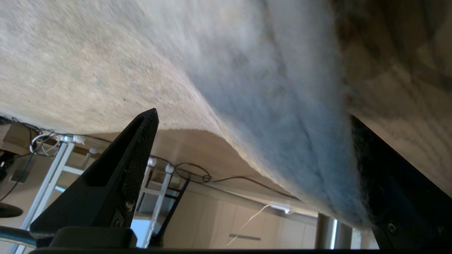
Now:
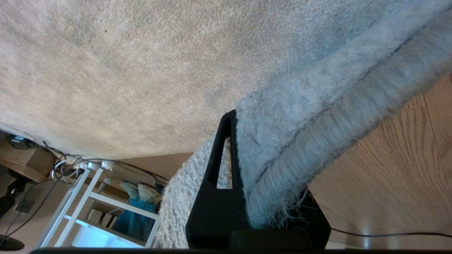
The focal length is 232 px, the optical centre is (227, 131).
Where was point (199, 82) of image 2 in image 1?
[76, 71]
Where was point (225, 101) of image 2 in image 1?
[113, 89]
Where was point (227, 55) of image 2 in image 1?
[73, 46]
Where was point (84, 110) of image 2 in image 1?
[14, 93]
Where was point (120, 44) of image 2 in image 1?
out of view
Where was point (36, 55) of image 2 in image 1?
out of view
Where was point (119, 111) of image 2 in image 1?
[42, 95]
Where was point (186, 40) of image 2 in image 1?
[22, 30]
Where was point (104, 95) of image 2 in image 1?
[14, 80]
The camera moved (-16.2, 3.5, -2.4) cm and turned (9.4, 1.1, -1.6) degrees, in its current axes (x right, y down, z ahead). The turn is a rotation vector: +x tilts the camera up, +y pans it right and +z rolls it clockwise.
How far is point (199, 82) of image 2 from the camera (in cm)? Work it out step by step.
Match in image 1: (76, 71)
Lens distortion: small
Corrected for the turn = (76, 71) rotated by (-9.4, -1.1, 1.6) degrees = (75, 106)
Disparity in x = 75 - 199 = -124 px
Pixels from centre = 75 - 227 = -152 px
Depth = (focal length × move right - pixels from centre × move ahead) / disparity = (232 × (-16.2) - (-152) × (-2.4)) / (-124) = (-3758.4 - 364.8) / (-124) = -4123.2 / (-124) = 33.3 cm
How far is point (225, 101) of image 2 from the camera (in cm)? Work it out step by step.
Match in image 1: (113, 89)
Lens distortion: small
Corrected for the turn = (113, 89) rotated by (-9.4, -1.1, 1.6) degrees = (110, 124)
Disparity in x = 110 - 225 = -115 px
Pixels from centre = 110 - 227 = -117 px
Depth = (focal length × move right - pixels from centre × move ahead) / disparity = (232 × (-16.2) - (-117) × (-2.4)) / (-115) = (-3758.4 - 280.8) / (-115) = -4039.2 / (-115) = 35.1 cm
